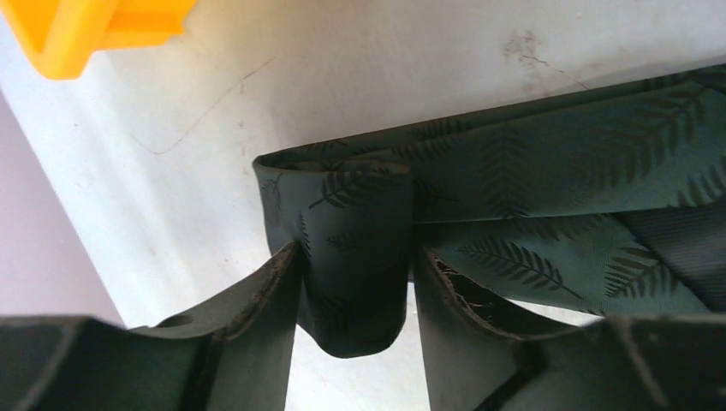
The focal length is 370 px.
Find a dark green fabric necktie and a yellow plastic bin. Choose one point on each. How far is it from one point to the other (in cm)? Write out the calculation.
Dark green fabric necktie: pixel (510, 186), depth ≈ 12.3 cm
Yellow plastic bin: pixel (64, 29), depth ≈ 14.6 cm
Offset in the image plane ≈ 18.1 cm
Depth offset = 14.6 − 12.3 = 2.3 cm
Distance = √(offset in the image plane² + depth offset²) = √(18.1² + 2.3²) = 18.2 cm
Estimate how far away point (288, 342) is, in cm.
10.9
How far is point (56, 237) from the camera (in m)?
0.47
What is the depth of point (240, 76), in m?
0.19
